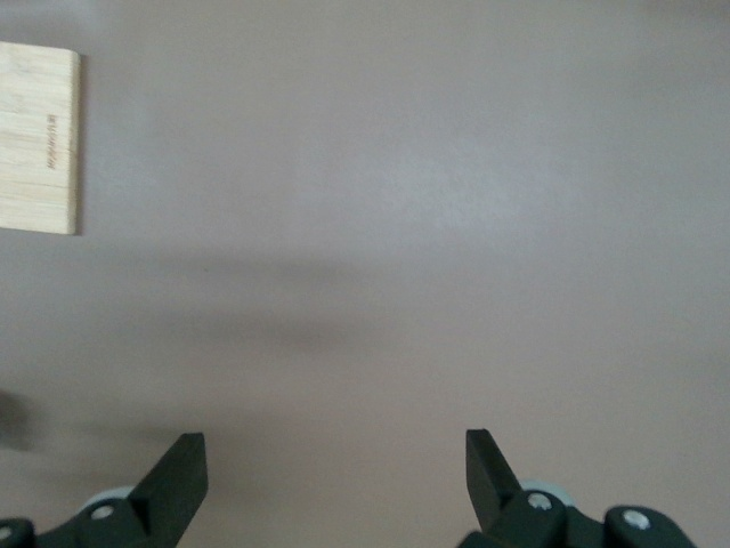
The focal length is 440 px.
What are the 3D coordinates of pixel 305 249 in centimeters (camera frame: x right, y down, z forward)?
(-8.4, -3.6, 59.6)

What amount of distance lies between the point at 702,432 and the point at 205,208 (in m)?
0.754

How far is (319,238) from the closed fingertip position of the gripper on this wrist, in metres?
0.447

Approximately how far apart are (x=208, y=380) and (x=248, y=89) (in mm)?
400

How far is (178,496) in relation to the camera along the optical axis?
0.415 ft

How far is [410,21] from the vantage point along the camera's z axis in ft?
1.835

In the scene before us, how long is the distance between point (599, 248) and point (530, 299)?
11.3 cm

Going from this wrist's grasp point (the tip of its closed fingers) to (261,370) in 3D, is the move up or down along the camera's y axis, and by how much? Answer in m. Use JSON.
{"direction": "down", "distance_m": 0.072}

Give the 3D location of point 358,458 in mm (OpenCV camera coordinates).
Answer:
(-13, 261, 629)

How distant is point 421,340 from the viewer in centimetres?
60.7

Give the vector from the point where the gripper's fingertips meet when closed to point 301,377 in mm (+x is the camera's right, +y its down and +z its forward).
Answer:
(-82, 82, 453)

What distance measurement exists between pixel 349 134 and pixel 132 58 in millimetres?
300

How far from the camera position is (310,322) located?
1.993ft

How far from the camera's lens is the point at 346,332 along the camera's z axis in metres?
0.608

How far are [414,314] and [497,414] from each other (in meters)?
0.186

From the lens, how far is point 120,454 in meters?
0.636

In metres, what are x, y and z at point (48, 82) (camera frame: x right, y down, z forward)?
(-0.414, -0.250, 0.566)

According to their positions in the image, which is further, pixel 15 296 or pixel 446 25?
pixel 15 296

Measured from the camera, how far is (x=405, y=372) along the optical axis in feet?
2.012

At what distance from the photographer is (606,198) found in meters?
0.580

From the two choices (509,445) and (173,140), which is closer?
(173,140)

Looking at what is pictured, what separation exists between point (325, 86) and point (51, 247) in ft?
1.425

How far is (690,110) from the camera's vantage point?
22.19 inches

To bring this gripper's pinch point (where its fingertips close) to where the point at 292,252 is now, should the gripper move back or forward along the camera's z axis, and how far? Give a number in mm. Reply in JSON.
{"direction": "forward", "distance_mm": 433}

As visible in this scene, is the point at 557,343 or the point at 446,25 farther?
the point at 557,343
